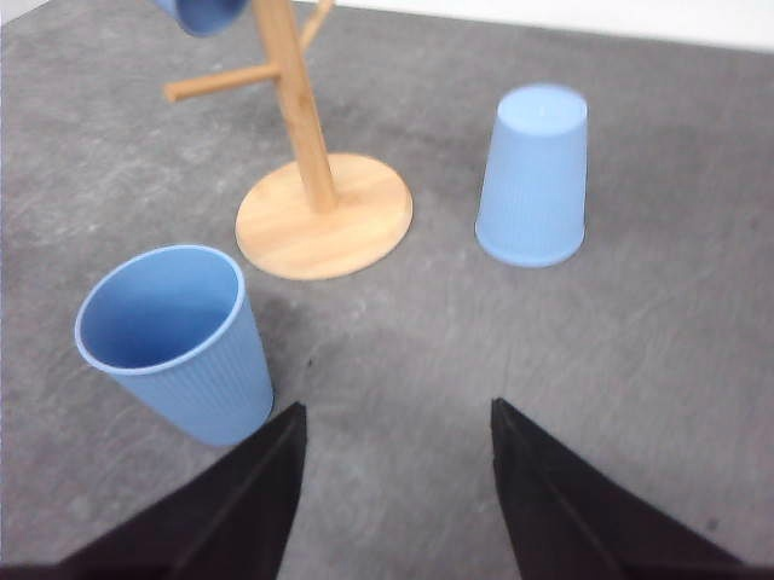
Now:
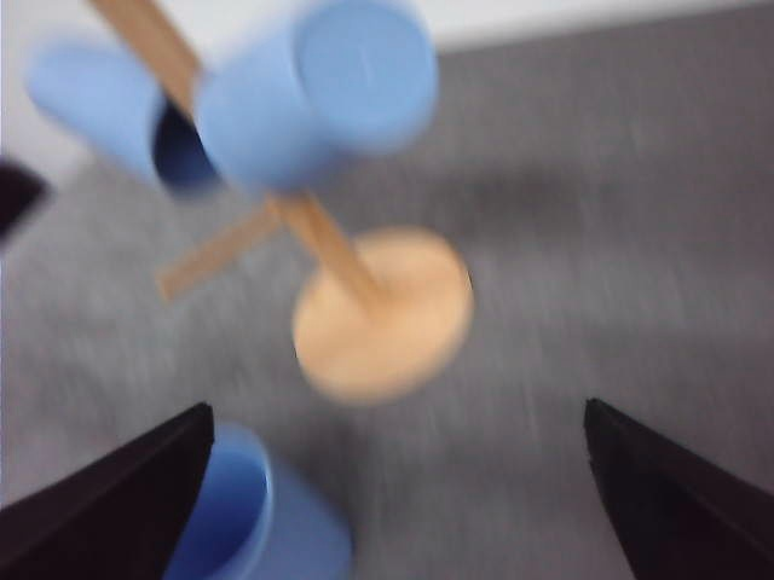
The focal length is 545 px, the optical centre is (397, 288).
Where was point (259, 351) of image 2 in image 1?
[194, 229]
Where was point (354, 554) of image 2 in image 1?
[276, 396]
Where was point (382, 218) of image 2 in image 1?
[335, 143]
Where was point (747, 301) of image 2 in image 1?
[628, 249]
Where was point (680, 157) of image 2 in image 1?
[593, 145]
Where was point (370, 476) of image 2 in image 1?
[298, 339]
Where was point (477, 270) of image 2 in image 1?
[418, 196]
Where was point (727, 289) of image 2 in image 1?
[614, 239]
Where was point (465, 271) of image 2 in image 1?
[408, 193]
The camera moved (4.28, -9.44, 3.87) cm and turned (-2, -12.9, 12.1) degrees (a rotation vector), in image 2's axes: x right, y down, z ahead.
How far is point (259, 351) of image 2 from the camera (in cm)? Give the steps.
In image 1: (194, 229)
Lens distortion: small
Corrected for the turn = (194, 229) rotated by (2, 12.9, -12.1) degrees = (315, 243)
Disparity in y = 243 - 351 = -108 px
Pixels from centre = 243 - 288 = -45 px
Depth = (focal length * move down - pixels from centre * move ahead) / disparity = (545 * (-9.44) - (-45) * 3.87) / (-108) = (-5144.8 - (-174.15)) / (-108) = -4970.65 / (-108) = 46.0 cm
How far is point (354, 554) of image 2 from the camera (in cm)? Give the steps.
In image 1: (276, 396)
Lens distortion: small
Corrected for the turn = (276, 396) rotated by (2, 12.9, -12.1) degrees = (423, 384)
Disparity in y = 384 - 554 = -170 px
Pixels from centre = 384 - 288 = 96 px
Depth = (focal length * move down - pixels from centre * move ahead) / disparity = (545 * (-9.44) - 96 * 3.87) / (-170) = (-5144.8 - 371.52) / (-170) = -5516.32 / (-170) = 32.4 cm
